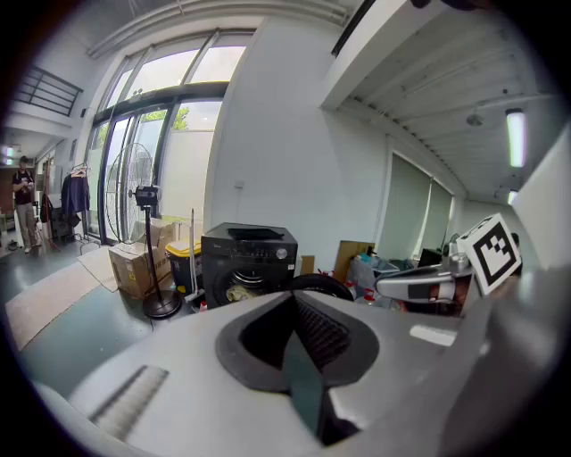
* **depth of the machine seen at column 248, row 263:** 0.75 meters
* **the spot at column 336, row 158 observed depth:** 1.46 meters
* **the spot at column 168, row 241 or the spot at column 404, row 248 nearer camera:** the spot at column 168, row 241
* **range to the spot at column 269, row 113:** 1.23 meters
* **the spot at column 186, row 132 distance from lens:** 1.35 meters
* **the spot at column 168, row 281 depth (from camera):** 1.22 meters
